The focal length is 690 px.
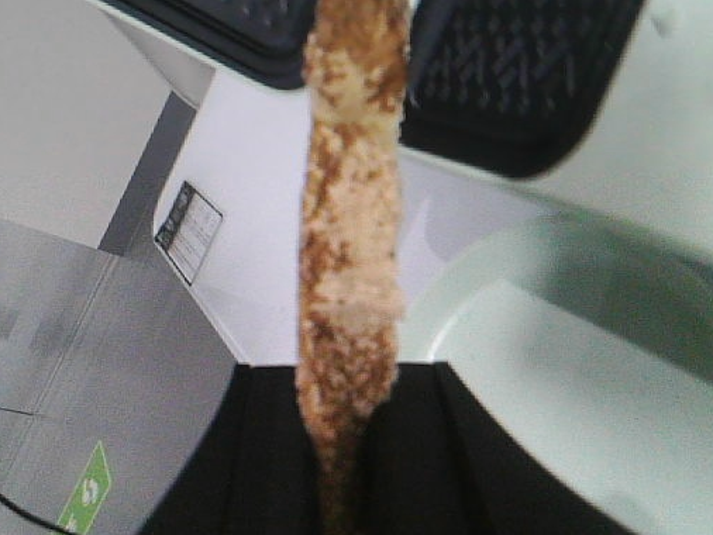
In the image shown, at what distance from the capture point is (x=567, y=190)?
0.790 ft

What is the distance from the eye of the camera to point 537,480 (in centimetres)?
9.3

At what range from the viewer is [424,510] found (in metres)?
0.093

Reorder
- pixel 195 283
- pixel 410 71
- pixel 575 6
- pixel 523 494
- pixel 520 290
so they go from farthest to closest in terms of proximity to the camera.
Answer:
pixel 195 283, pixel 410 71, pixel 520 290, pixel 575 6, pixel 523 494

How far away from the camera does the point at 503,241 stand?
11.95 inches

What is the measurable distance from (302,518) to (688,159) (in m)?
0.172

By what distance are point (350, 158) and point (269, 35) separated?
0.845 feet

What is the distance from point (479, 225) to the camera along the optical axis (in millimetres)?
351

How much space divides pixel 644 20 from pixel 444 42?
0.355ft

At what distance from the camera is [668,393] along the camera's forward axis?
9.85 inches

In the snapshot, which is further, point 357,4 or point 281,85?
point 281,85

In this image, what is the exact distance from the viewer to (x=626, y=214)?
0.728 ft

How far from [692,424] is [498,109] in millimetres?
135

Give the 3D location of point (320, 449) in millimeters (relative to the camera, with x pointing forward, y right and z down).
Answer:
(105, -5, 27)

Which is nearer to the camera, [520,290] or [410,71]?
[520,290]

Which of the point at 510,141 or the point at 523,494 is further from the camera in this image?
the point at 510,141

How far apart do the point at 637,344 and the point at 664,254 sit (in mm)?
38

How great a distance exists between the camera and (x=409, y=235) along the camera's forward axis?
0.393m

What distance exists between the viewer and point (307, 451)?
0.102m

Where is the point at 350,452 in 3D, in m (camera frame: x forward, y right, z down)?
(0.106, -0.001, 0.028)

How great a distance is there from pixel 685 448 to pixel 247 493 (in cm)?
19.7

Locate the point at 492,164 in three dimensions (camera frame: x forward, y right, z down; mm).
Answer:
(274, 53, -41)

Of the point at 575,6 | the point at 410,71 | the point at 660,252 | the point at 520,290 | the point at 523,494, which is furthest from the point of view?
the point at 410,71
